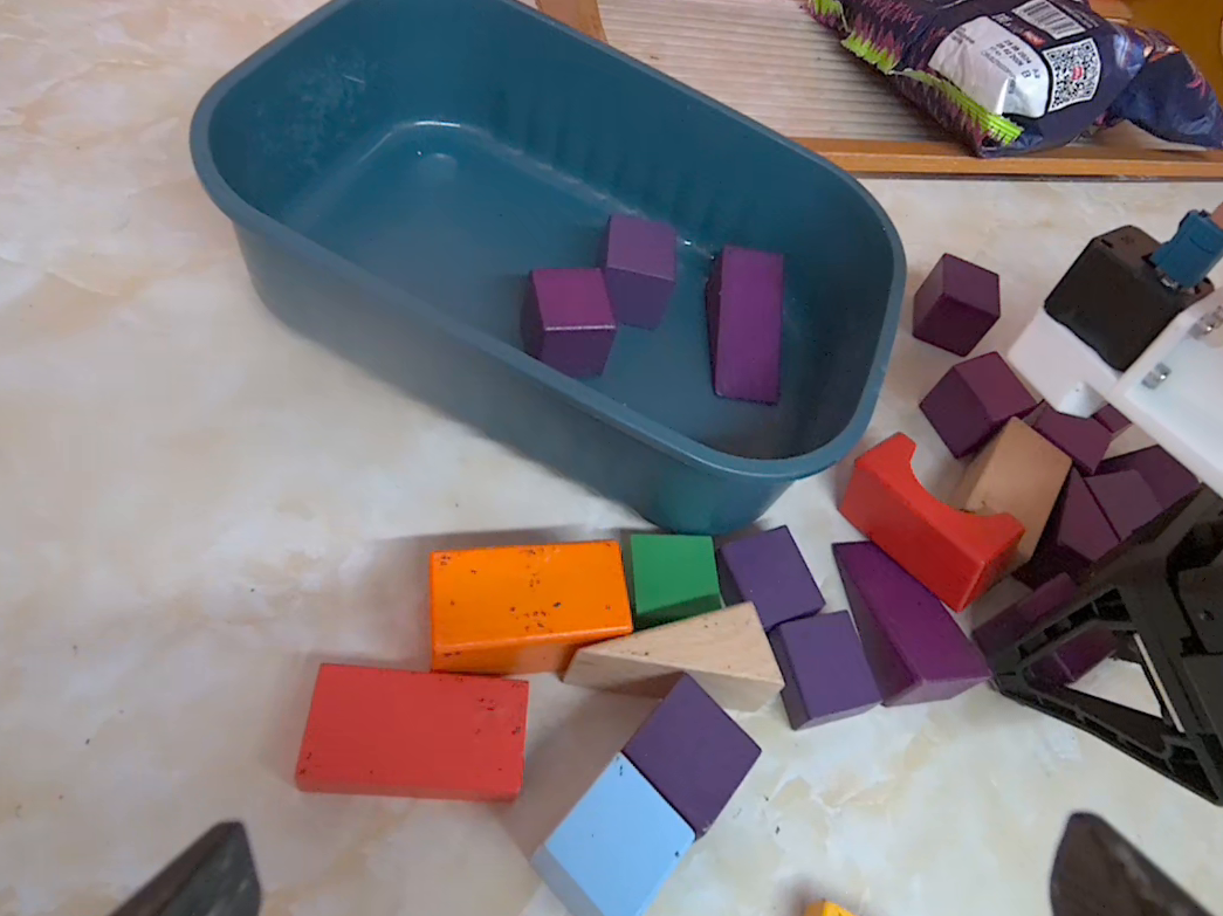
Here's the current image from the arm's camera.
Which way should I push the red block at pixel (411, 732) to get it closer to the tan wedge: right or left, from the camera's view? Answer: Right
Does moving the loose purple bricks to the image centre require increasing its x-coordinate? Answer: No
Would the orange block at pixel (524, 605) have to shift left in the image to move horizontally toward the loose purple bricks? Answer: No
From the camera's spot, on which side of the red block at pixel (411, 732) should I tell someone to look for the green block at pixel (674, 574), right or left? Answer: Right
